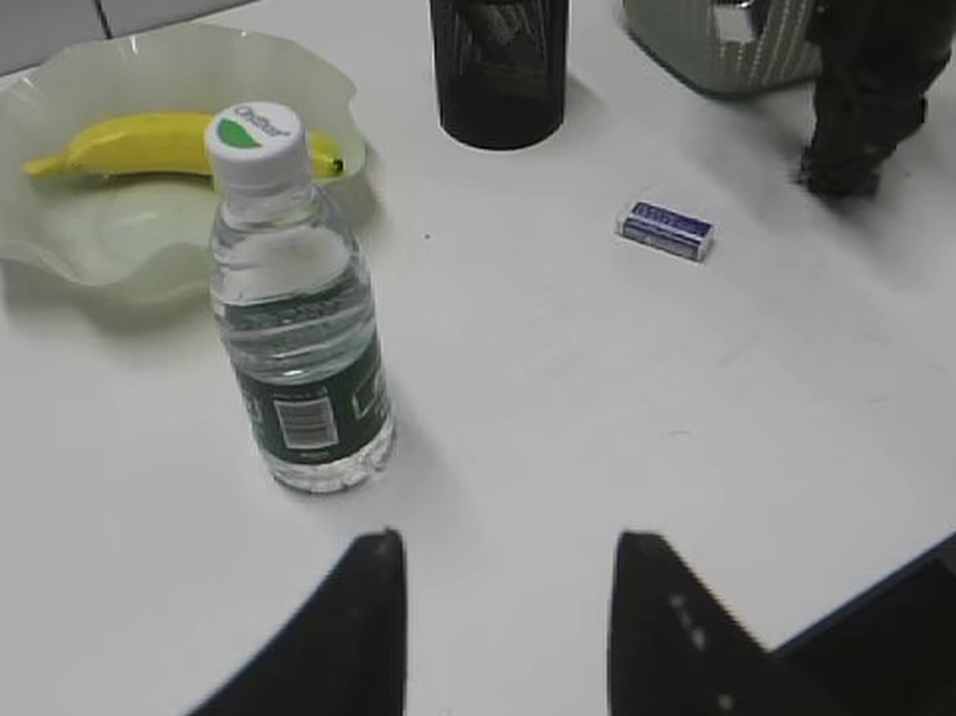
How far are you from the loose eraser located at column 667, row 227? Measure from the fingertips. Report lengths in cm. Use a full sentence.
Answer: The distance separating the loose eraser located at column 667, row 227 from the fingertips is 41.0 cm.
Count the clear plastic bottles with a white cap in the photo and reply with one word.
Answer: One
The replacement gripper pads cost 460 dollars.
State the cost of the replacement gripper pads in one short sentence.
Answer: The replacement gripper pads cost 460 dollars.
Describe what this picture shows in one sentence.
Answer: A gripper reaches over a white table holding a clear water bottle with a green label, a yellow banana in a pale wavy-edged bowl, a small blue and white block, and a black mesh container.
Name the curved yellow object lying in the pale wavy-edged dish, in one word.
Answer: Banana
